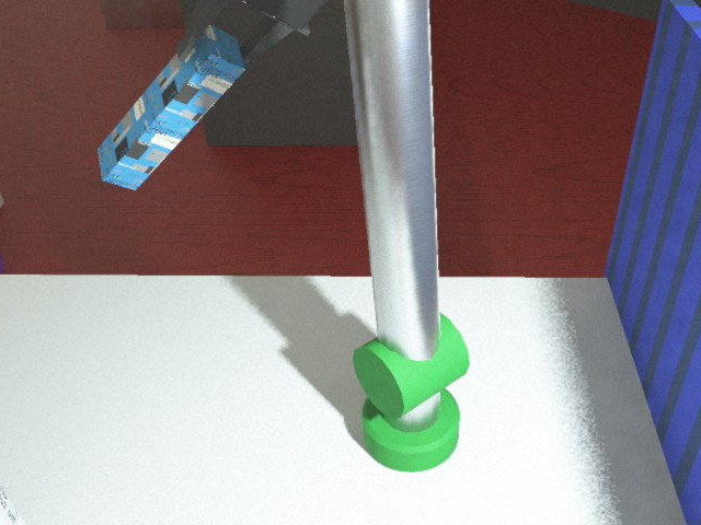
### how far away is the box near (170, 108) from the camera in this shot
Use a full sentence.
In camera coordinates, the box near (170, 108) has a depth of 709 mm.

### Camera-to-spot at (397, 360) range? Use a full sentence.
Measured from the camera, the spot at (397, 360) is 578 mm away.

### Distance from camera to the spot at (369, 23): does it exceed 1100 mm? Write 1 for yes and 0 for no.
0

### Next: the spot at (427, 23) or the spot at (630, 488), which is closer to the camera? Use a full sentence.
For the spot at (427, 23) versus the spot at (630, 488), closer to the camera is the spot at (427, 23).

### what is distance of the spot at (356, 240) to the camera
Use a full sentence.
The estimated depth of the spot at (356, 240) from the camera is 2126 mm.

